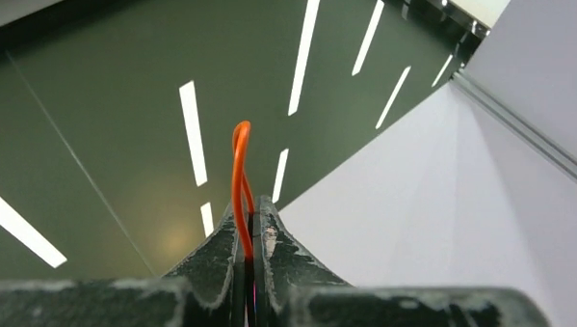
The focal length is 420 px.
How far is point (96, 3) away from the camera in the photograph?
120.0 centimetres

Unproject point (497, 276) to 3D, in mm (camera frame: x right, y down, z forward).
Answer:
(392, 212, 817)

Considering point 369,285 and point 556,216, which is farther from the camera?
point 556,216

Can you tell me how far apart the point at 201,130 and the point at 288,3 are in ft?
1.814

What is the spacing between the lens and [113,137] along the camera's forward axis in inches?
40.18

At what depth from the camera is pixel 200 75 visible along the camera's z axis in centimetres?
114.3

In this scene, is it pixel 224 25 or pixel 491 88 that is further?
pixel 224 25

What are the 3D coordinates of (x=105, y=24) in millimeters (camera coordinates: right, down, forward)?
(-543, -411, 1181)

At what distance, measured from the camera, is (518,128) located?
0.971 metres

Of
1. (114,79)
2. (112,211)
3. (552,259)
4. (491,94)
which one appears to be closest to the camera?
(552,259)

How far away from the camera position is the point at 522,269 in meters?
0.828

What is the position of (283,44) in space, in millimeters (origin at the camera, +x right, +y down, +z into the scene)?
(-17, -356, 1241)

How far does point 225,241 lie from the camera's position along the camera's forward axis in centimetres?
10.0

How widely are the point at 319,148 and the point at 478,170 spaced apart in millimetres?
369

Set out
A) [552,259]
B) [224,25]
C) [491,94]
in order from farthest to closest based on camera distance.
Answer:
[224,25], [491,94], [552,259]

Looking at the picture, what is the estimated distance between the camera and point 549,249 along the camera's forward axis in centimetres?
85.3

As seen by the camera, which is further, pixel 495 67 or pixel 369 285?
pixel 495 67

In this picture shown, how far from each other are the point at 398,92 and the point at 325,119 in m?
0.245

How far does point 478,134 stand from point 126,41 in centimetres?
95.9

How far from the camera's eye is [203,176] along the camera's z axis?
1009 mm

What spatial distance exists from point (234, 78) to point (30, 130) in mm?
543

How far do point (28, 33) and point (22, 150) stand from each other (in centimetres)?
39.1

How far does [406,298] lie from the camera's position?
0.034 m
